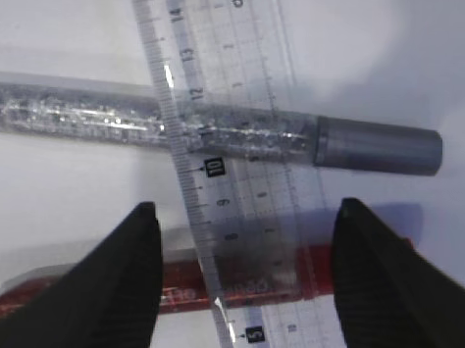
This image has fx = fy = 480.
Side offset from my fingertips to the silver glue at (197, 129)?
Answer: 1.2 centimeters to the left
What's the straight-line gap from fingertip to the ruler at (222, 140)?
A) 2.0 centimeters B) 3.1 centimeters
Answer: A
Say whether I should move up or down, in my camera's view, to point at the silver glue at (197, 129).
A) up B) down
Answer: A
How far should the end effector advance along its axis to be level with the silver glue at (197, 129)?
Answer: 1.4 centimeters
